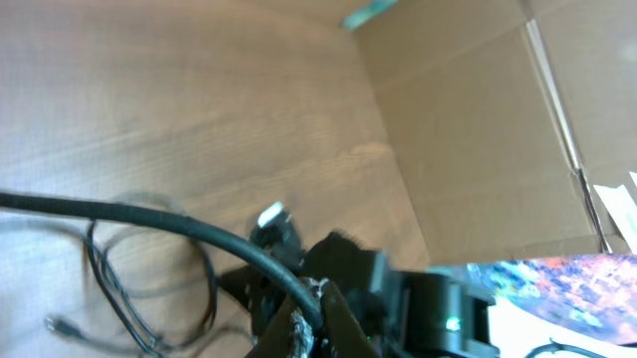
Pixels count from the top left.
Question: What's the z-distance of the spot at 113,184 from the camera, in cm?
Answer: Around 38.9 cm.

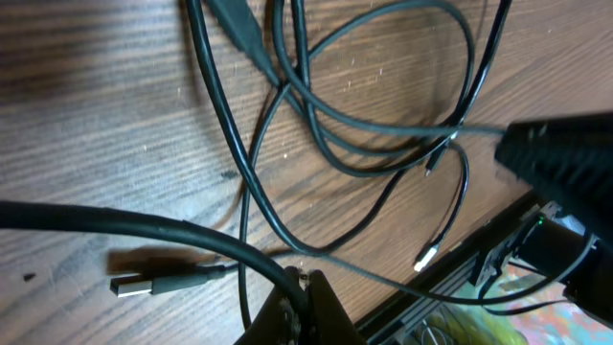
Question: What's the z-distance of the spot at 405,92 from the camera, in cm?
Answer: Around 18.6 cm.

